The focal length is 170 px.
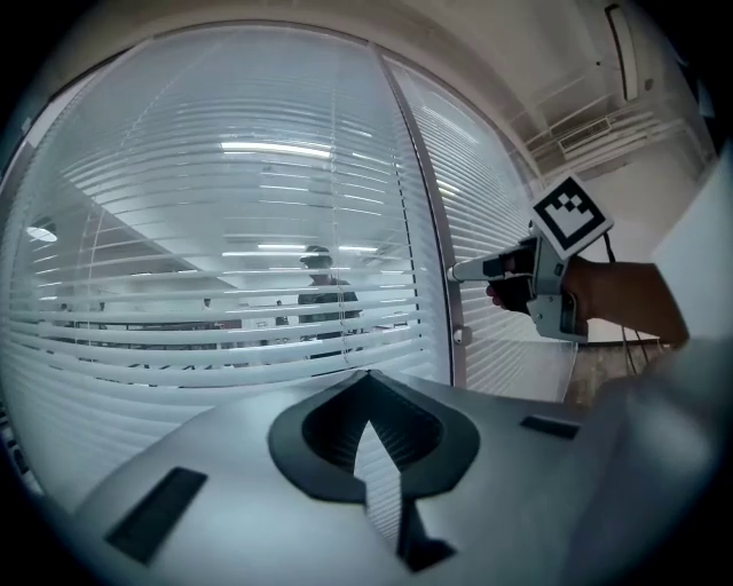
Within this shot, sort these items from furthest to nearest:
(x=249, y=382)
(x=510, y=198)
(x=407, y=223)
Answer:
(x=510, y=198) → (x=407, y=223) → (x=249, y=382)

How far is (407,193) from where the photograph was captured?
270 mm

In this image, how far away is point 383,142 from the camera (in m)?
0.266

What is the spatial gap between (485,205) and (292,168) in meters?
0.485

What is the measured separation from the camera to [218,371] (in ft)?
0.436

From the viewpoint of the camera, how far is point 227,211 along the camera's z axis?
0.506ft

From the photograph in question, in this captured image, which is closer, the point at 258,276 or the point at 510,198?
the point at 258,276

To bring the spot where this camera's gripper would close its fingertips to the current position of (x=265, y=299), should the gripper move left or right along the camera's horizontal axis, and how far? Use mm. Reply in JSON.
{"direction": "left", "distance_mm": 118}

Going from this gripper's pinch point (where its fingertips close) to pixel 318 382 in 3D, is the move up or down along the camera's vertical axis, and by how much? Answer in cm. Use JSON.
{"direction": "down", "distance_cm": 4.8}

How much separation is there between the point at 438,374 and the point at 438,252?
0.195m

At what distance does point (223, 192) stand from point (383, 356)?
0.933ft

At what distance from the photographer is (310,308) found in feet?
0.616

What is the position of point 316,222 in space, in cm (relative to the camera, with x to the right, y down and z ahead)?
(-6.4, -8.5, 20.1)

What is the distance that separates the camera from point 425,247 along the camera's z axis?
26.8 centimetres

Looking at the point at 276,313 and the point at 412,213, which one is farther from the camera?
the point at 412,213

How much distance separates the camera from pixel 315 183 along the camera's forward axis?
0.670 feet

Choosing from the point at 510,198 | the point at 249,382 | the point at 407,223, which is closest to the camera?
the point at 249,382

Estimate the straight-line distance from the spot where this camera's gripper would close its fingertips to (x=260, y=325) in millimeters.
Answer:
132

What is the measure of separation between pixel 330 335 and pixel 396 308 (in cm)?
9.7

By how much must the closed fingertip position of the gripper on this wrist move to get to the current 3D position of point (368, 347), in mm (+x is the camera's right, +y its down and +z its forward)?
(-8, 17, 100)

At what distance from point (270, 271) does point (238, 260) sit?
1.48 inches

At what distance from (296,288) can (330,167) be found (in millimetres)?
182

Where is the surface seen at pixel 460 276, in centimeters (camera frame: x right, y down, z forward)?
(12.7, -2.0, 22.0)

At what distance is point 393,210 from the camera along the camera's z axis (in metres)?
0.254

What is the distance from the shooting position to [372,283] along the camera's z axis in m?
0.226

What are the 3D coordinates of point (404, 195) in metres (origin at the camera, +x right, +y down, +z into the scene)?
(0.062, -0.163, 0.268)

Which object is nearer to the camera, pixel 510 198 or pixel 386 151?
pixel 386 151
